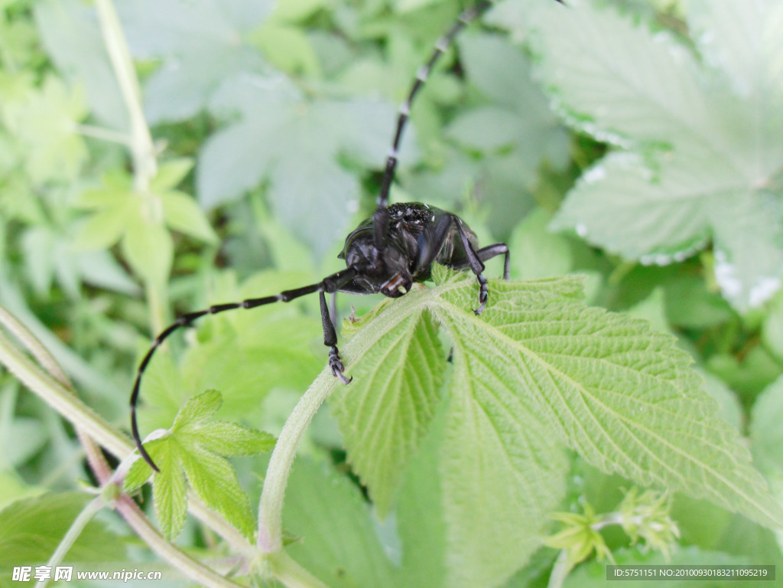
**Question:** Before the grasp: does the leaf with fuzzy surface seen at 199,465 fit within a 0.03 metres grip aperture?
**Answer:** yes

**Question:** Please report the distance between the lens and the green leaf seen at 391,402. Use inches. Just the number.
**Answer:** 3.2

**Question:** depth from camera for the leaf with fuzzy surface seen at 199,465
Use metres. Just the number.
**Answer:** 0.073

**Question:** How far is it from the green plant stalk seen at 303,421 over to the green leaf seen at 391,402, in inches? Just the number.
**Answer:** 0.6

